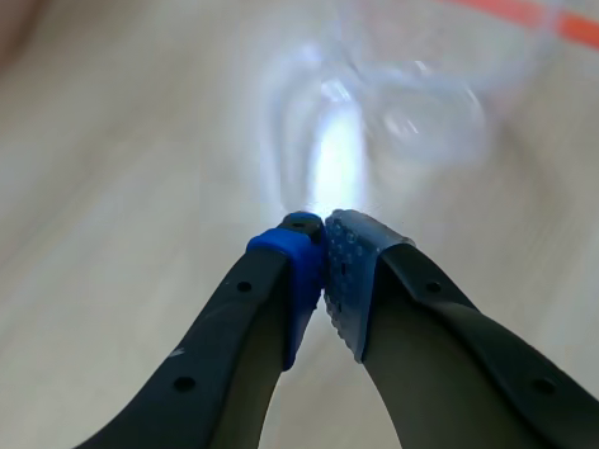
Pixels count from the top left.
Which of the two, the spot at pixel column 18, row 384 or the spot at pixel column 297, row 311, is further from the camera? The spot at pixel column 18, row 384
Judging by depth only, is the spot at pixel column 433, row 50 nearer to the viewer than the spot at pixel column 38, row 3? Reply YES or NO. YES
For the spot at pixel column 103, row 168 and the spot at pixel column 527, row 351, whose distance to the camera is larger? The spot at pixel column 103, row 168
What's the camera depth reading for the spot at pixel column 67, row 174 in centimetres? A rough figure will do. 31 centimeters
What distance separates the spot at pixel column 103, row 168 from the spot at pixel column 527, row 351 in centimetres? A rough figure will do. 29 centimeters
